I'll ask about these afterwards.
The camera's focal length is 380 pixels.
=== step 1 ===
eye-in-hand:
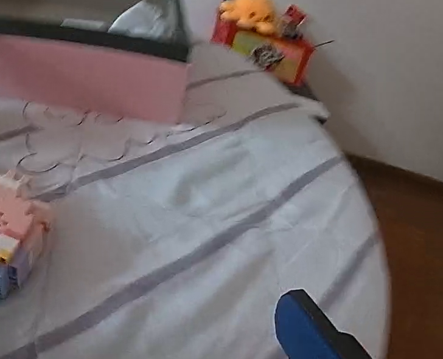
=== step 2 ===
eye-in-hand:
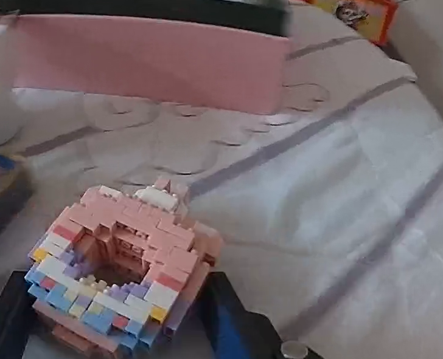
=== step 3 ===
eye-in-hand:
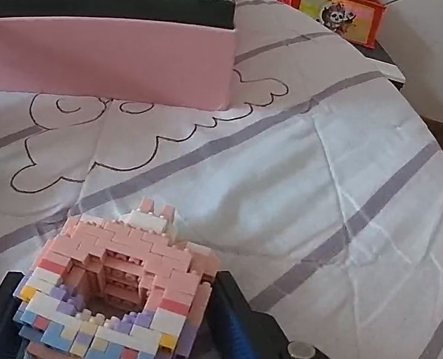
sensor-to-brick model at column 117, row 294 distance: 0.11m
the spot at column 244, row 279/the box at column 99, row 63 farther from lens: the box at column 99, row 63
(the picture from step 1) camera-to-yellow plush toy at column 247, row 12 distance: 1.13m
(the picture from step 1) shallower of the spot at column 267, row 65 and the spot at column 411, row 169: the spot at column 267, row 65
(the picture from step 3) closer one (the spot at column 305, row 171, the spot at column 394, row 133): the spot at column 305, row 171
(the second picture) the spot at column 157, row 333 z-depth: 0.09m
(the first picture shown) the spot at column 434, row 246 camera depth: 1.65m
